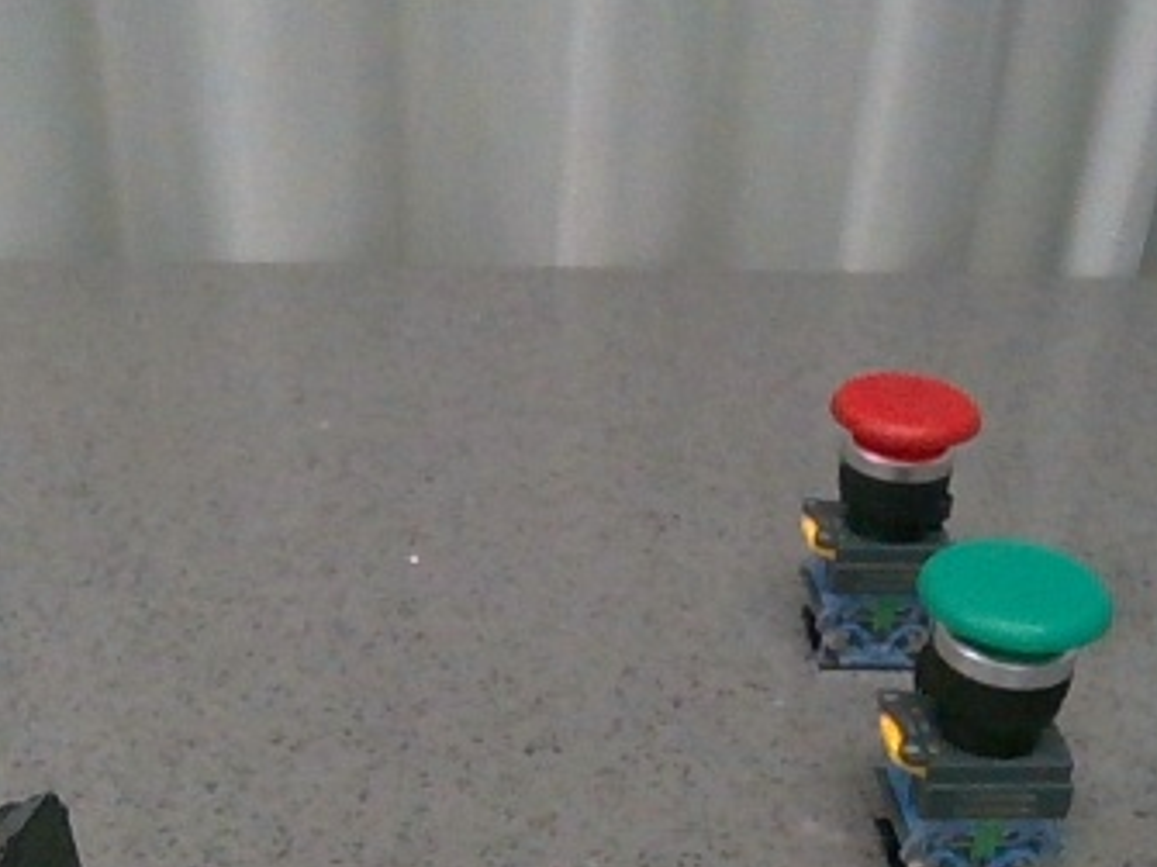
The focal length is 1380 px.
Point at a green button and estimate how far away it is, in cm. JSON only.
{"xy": [1020, 602], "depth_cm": 27.5}
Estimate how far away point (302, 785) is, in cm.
33.8
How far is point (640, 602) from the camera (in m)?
0.411
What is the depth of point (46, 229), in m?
0.688
